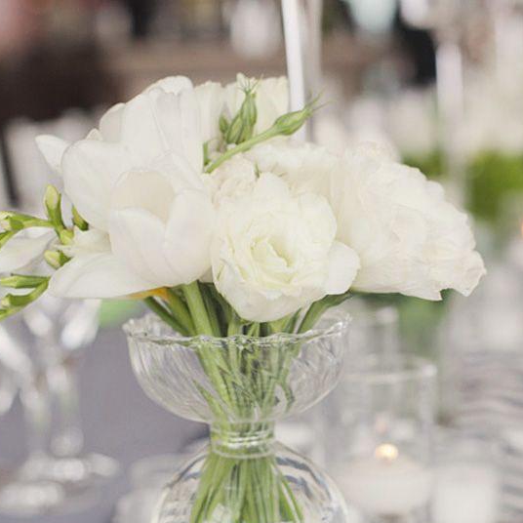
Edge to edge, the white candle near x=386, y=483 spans 50 mm.
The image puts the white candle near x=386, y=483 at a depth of 1059 mm.
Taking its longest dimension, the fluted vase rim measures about 94 mm.
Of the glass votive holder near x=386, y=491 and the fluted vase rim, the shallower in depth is the fluted vase rim.
